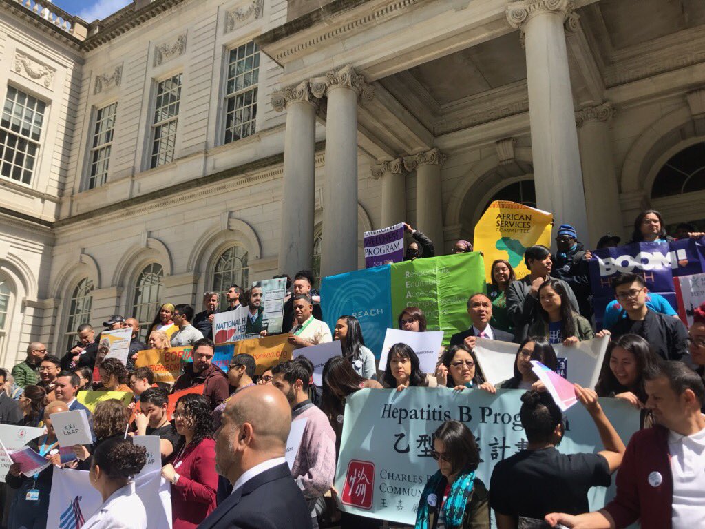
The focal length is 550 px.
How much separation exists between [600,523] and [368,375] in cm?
317

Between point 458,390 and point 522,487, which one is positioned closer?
point 522,487

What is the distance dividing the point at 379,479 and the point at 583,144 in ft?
32.8

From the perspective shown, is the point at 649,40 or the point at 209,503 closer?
the point at 209,503

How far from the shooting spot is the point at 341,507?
13.4ft

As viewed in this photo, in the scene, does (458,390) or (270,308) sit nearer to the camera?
(458,390)

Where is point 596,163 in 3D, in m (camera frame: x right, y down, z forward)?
(5.18, -2.14, 11.59)

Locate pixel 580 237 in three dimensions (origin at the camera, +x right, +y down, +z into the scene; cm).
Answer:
(318, -37, 764)

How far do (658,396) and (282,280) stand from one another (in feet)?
19.5

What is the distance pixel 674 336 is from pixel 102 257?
19.2 meters

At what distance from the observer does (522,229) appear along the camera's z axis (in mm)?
7613

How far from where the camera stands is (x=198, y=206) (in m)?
17.6

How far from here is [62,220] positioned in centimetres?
2080

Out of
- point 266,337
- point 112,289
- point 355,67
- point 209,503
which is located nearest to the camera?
point 209,503

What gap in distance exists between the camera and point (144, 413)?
4766 millimetres

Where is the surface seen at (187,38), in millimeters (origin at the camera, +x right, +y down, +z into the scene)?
(-5938, -8120, 19656)

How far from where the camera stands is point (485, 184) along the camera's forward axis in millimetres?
14219

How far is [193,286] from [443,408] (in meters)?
14.0

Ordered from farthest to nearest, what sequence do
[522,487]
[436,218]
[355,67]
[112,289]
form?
1. [112,289]
2. [436,218]
3. [355,67]
4. [522,487]

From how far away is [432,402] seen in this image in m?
4.13

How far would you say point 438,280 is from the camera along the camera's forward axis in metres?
7.34

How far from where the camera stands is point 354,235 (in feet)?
33.6

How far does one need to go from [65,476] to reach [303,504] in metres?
3.68
